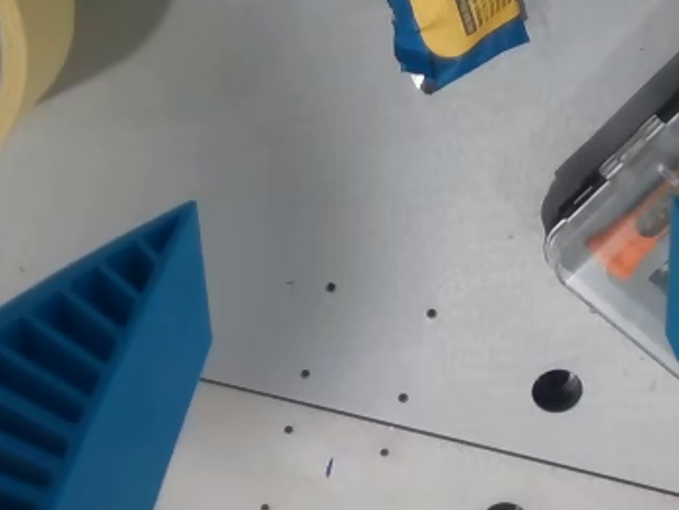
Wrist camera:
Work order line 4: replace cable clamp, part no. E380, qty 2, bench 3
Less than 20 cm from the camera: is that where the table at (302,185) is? no
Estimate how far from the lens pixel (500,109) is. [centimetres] 37 cm
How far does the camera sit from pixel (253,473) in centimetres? 44 cm
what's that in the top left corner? Looks like a roll of tape
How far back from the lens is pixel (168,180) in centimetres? 39 cm
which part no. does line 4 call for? Line 4 calls for part no. E380.
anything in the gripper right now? No, nothing between the fingers
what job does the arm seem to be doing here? It's not certain, but it looks like the open gripper is about to pick up one of the items on the metal surface.
